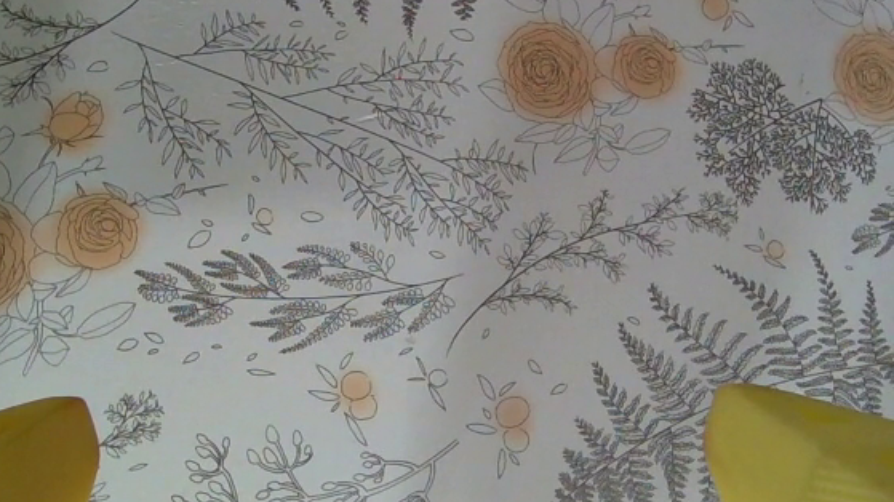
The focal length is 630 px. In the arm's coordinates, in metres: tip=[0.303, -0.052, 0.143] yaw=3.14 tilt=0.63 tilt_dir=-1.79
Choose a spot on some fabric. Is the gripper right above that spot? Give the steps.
Fabric: at (391, 155)
Going straight down, the gripper lands at: (342, 352)
Error right in the image ≈ 0.019 m
Error up in the image ≈ 0.070 m
Image right, in the arm's axes = (cos(yaw), sin(yaw)) = (cos(3.14), sin(3.14)) = (-1.000, 0.002)
Image up, in the arm's axes = (-sin(yaw), cos(yaw)) = (-0.002, -1.000)
Move = error right × image right + error up × image up = 0.019 × (-1.000, 0.002) + 0.070 × (-0.002, -1.000) = (-0.019, -0.070) m
Target = tip + move = (0.303, -0.052) + (-0.019, -0.070) = (0.284, -0.122) m
Length of the move = √((-0.019)² + (-0.070)²) = 0.073 m
Lined up (within 0.02 m)? 0.073 ≥ 0.02, so no
